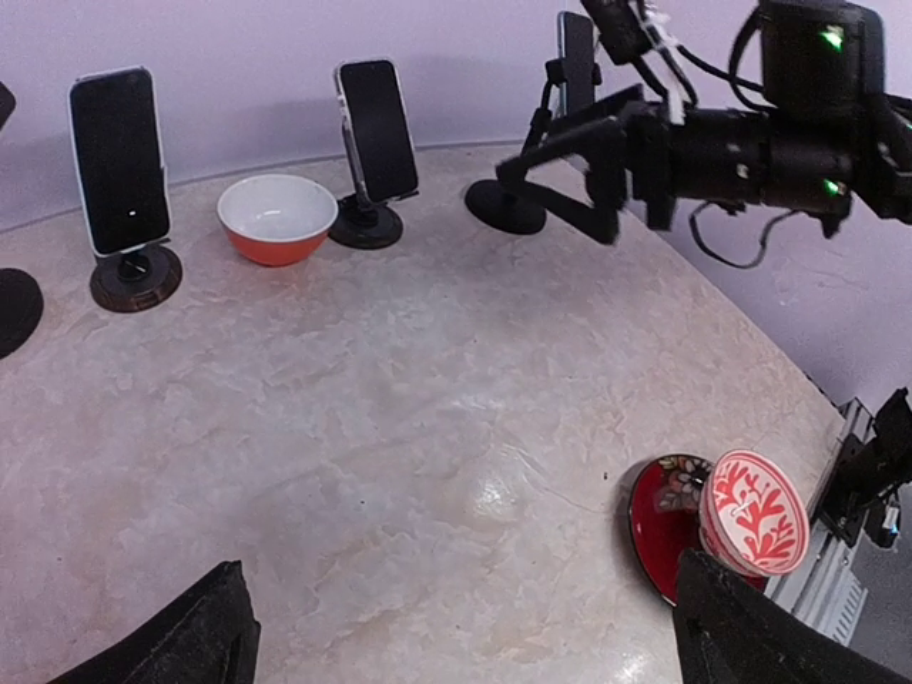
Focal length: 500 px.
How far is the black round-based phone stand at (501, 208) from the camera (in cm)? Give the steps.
Real size: about 10.8 cm
Opposite edges: (469, 189), (539, 230)
Size in the image = sqrt((539 - 469)^2 + (230 - 189)^2) = 81 px
Distance = focal length * real size / size in the image = 500 * 10.8 / 81 = 66.7 cm
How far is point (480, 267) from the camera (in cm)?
55.7
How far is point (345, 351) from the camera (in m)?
0.424
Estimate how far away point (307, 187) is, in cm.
48.6
